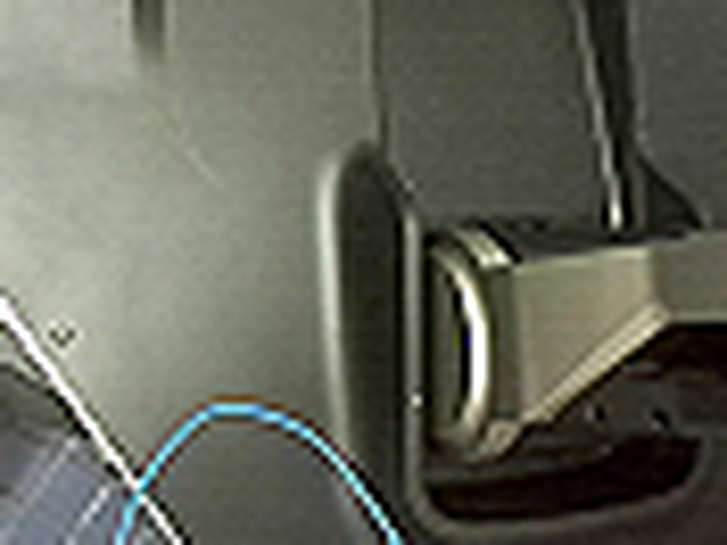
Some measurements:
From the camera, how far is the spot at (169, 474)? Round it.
approximately 37 centimetres

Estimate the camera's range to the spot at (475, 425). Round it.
approximately 36 centimetres

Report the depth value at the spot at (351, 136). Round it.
approximately 43 centimetres

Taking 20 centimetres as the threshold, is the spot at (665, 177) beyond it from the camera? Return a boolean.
true

